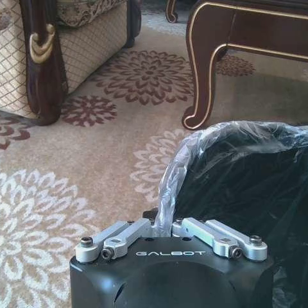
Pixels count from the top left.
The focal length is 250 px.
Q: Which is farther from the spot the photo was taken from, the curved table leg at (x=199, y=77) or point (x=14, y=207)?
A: The curved table leg at (x=199, y=77)
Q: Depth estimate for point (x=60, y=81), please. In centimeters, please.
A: Approx. 85.7cm
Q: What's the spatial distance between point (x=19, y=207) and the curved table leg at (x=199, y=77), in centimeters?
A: Approx. 63.6cm
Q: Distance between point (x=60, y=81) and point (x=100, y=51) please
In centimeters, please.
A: Approx. 33.1cm
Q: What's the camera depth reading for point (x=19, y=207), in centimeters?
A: Approx. 62.7cm
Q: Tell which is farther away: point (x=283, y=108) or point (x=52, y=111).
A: Point (x=283, y=108)
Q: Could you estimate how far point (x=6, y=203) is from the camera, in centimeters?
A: Approx. 63.5cm
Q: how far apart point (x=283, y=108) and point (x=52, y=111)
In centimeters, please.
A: Approx. 93.2cm
